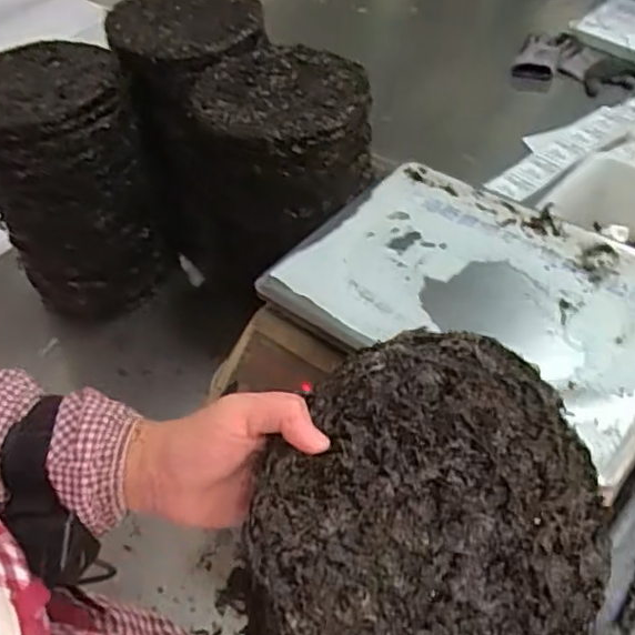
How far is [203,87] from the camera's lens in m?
0.813

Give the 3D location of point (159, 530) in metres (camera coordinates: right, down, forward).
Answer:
(-0.171, 0.230, 0.729)

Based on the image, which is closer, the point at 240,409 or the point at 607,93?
the point at 240,409

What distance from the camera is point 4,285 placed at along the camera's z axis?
1.074m

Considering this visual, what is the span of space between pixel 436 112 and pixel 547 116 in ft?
0.761

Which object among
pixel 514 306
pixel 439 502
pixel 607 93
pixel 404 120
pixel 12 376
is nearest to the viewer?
pixel 439 502

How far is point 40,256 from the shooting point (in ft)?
2.920

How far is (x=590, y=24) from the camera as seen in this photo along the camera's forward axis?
1.426 meters

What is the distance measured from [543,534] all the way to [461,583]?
55mm

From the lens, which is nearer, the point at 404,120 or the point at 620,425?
the point at 620,425

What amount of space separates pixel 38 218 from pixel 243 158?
11.17 inches

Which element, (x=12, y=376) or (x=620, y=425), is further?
(x=620, y=425)

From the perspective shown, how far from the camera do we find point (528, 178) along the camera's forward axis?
1.131 metres

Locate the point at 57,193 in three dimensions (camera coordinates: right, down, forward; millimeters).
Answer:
(-310, -148, 808)

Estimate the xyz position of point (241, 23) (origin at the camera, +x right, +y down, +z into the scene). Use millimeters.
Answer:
(-99, -385, 881)

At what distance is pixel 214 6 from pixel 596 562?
32.93 inches

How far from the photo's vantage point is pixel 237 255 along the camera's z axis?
3.269 ft

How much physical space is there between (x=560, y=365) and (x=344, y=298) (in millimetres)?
181

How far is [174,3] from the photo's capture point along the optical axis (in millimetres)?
942

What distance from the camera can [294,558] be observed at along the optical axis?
351 mm

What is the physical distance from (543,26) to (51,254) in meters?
1.155

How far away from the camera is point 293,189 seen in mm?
753

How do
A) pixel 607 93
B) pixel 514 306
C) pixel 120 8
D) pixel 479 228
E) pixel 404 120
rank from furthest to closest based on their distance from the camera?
pixel 404 120
pixel 607 93
pixel 120 8
pixel 479 228
pixel 514 306
